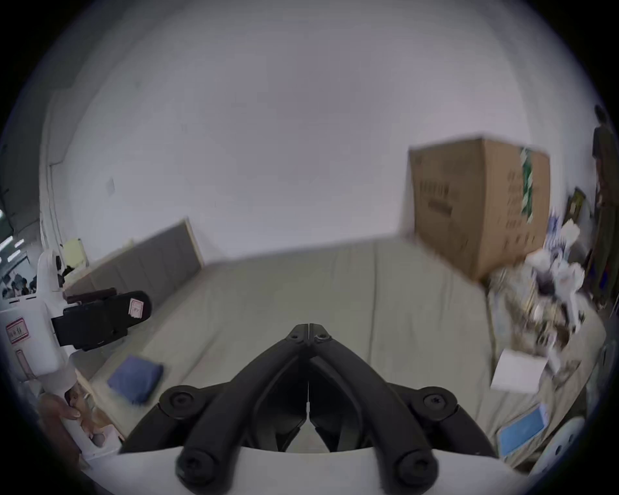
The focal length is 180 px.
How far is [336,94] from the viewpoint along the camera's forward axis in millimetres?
774

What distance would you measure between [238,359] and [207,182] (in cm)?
107.0

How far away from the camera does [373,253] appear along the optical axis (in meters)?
0.880

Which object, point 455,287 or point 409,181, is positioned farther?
point 409,181

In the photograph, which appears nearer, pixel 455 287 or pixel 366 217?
pixel 455 287

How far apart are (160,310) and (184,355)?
1.566ft

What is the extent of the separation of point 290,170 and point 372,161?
1.502 feet

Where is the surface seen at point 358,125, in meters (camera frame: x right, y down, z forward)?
(0.263, -0.664, 0.836)

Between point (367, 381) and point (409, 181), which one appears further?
point (409, 181)

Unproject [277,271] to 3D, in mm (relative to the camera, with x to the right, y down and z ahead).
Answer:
(-158, 121, 907)

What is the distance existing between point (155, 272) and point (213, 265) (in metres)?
0.436

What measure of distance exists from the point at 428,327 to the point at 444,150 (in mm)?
653

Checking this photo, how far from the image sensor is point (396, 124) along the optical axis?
800 mm

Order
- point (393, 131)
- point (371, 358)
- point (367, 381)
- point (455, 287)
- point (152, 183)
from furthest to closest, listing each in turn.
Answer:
point (152, 183)
point (393, 131)
point (455, 287)
point (371, 358)
point (367, 381)

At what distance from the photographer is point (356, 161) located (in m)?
0.920

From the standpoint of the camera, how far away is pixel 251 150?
94.8 centimetres

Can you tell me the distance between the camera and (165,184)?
3.493 feet

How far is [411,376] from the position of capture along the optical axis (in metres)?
0.296

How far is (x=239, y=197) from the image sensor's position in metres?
1.063

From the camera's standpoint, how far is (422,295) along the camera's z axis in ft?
1.700

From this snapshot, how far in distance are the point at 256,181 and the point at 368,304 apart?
891 millimetres

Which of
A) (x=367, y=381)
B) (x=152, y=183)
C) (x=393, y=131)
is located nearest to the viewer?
(x=367, y=381)

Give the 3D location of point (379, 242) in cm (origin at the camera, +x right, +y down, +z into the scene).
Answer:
(39.0, -2.7, 98.5)
